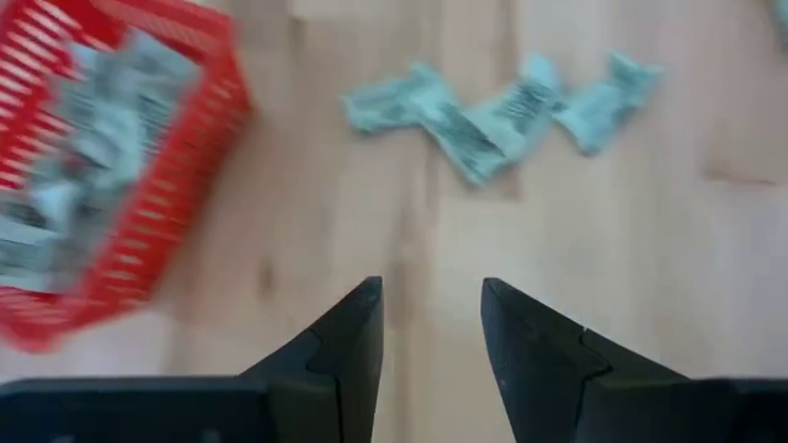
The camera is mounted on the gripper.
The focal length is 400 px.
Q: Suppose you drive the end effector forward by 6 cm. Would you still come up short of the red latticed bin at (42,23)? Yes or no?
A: yes
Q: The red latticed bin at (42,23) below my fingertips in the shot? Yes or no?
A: no
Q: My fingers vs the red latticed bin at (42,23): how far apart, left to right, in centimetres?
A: left: 18.4 cm
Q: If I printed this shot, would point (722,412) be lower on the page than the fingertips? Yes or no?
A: yes
